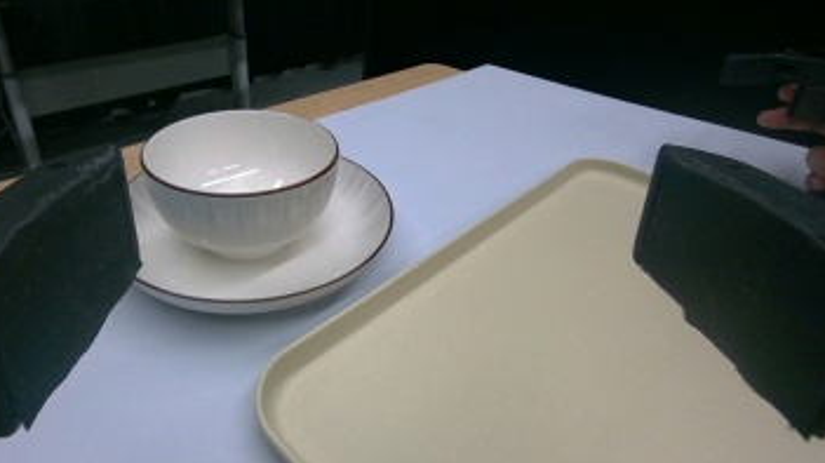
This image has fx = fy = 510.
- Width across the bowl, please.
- 4.0 inches
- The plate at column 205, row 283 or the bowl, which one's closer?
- Pretty sure it's the plate.
